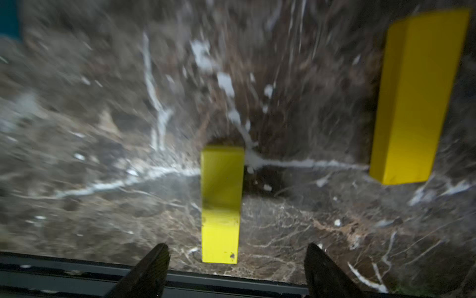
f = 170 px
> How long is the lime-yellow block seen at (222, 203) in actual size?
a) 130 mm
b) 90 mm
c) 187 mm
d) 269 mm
b)
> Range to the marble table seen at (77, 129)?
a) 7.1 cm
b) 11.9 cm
b)
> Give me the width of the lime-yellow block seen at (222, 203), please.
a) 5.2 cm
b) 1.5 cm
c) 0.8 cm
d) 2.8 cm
d)
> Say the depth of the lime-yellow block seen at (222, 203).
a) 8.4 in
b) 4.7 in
b)
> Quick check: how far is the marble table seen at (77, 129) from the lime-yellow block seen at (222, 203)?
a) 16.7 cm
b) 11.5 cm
b)
